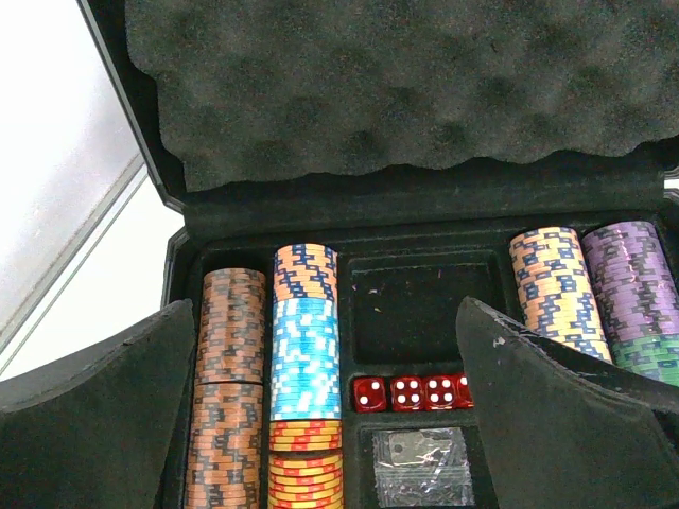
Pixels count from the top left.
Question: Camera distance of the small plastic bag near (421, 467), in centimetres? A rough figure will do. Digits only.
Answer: 26

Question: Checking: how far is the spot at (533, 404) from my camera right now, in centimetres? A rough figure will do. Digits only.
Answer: 10

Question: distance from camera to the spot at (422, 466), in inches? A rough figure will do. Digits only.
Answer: 10

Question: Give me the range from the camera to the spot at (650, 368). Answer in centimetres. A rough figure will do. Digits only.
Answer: 24

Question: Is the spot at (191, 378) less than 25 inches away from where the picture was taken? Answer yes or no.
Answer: Yes.

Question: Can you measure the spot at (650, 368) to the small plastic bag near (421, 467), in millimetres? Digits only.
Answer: 132

